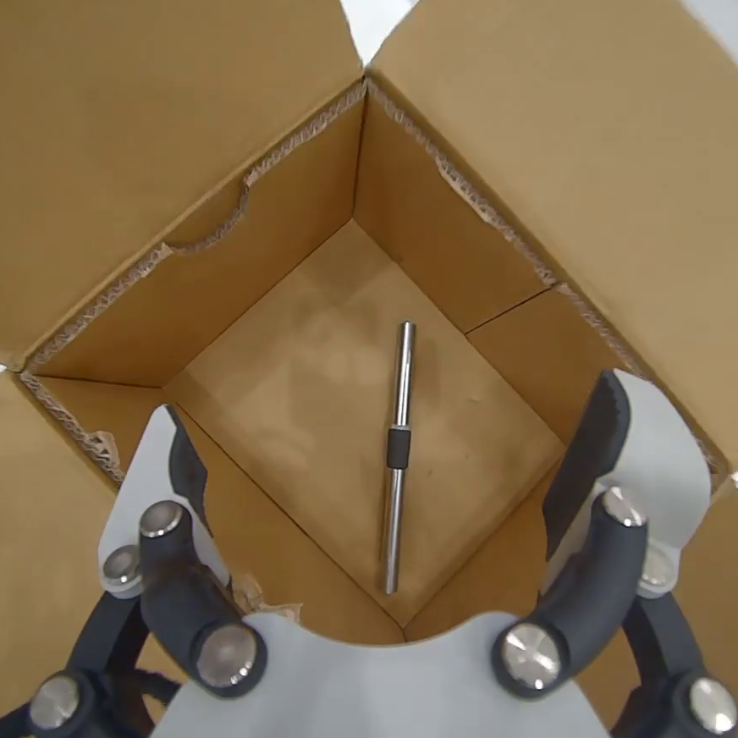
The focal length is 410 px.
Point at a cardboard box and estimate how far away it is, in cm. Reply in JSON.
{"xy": [461, 166], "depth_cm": 21.7}
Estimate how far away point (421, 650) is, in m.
0.06
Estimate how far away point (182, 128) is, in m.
0.18
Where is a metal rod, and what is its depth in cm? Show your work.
Pixel: (396, 453)
Opposite edges: (387, 594), (407, 321)
Apparent size = √((407 - 387)² + (594 - 321)²) = 274 px
True size ≈ 22.4 cm
Depth = focal length · true size / apparent size = 410 · 22.4 / 274 = 33.5 cm
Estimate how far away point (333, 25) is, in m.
0.19
